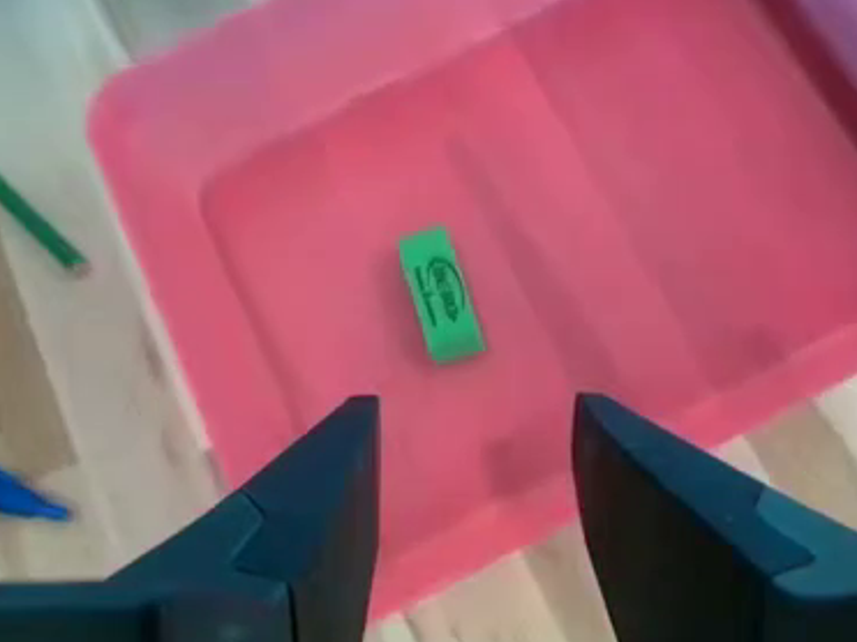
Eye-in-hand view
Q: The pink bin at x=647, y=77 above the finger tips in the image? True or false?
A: True.
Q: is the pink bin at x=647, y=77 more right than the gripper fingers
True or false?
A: true
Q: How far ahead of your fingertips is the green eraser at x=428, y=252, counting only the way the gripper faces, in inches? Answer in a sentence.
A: Ignoring sideways offset, the green eraser at x=428, y=252 is ahead of the fingertips along the tool axis by 6.7 in.
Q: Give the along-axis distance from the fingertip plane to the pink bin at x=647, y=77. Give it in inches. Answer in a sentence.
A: The gripper's remaining advance to be level with the pink bin at x=647, y=77 is 8.4 in.
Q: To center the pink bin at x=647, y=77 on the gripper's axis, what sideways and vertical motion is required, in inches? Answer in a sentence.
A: The alignment correction needed for the pink bin at x=647, y=77 in the gripper frame is 3.2 in to the right and 1.3 in up.
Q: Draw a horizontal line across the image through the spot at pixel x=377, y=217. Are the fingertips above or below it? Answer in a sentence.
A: The fingertips appear below the spot at pixel x=377, y=217 in the image.
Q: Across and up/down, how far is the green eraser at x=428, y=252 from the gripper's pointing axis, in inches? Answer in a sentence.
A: To line the gripper up with the green eraser at x=428, y=252 in its own frame, it should move 0.2 in to the left and 1.0 in down.
